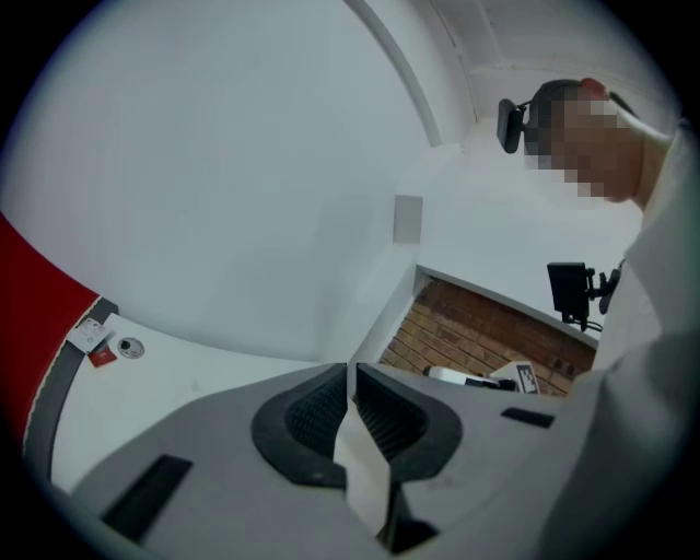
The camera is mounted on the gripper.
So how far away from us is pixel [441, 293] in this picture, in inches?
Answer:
32.5 in
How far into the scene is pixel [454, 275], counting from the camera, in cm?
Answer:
67.2 cm
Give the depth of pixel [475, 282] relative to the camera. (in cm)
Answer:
60.4 cm
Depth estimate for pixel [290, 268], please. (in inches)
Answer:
22.1 in
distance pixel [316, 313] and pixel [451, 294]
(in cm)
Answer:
68.6 cm
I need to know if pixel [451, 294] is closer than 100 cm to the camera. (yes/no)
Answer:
yes
